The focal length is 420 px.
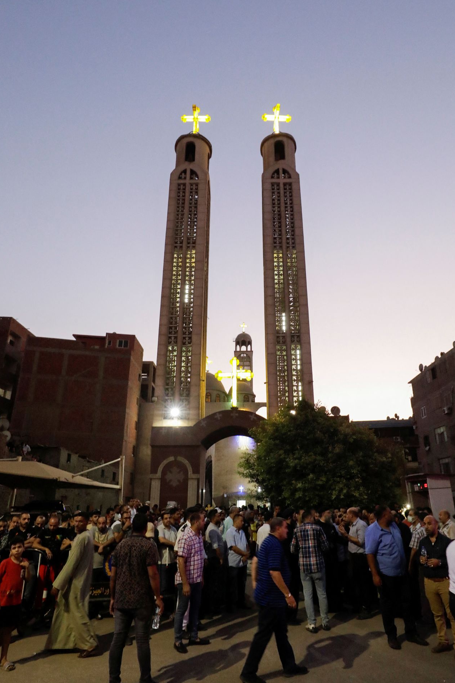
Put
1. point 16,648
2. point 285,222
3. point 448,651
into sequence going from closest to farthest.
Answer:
point 448,651
point 16,648
point 285,222

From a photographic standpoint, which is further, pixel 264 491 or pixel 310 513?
pixel 264 491

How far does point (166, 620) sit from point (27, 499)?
66.3 feet

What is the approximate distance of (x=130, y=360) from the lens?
44776 mm

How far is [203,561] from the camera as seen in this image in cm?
717

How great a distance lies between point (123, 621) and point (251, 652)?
156 cm

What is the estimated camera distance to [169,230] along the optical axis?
2474 inches

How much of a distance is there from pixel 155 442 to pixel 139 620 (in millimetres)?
35001

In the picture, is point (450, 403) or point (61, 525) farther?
point (450, 403)

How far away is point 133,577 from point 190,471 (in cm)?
3433

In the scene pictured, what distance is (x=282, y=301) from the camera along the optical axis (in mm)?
58616

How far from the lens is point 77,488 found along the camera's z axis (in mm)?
14506

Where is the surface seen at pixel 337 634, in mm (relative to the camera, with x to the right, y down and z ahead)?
(1836, 4886, 6695)

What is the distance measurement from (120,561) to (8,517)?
5196mm

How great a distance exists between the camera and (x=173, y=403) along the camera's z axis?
5247 cm

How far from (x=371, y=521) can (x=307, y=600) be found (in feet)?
12.7

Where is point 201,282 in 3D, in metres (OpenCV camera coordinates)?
(-3.49, -8.03, 59.95)

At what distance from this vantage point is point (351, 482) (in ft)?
73.9

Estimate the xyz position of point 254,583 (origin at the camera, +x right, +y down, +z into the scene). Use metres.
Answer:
(0.37, 3.21, 5.43)

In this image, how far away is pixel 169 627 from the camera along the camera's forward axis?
782 centimetres

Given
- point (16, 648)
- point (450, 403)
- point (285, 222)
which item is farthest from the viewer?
point (285, 222)

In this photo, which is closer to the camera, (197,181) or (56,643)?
(56,643)

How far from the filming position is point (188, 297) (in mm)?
59607
